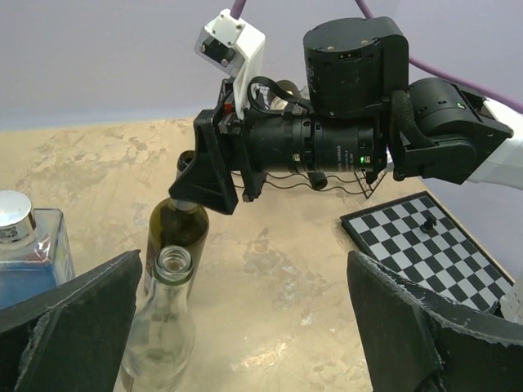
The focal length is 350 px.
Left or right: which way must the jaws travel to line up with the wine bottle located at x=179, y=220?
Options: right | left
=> left
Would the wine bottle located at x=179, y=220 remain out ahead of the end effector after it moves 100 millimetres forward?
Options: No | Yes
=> Yes
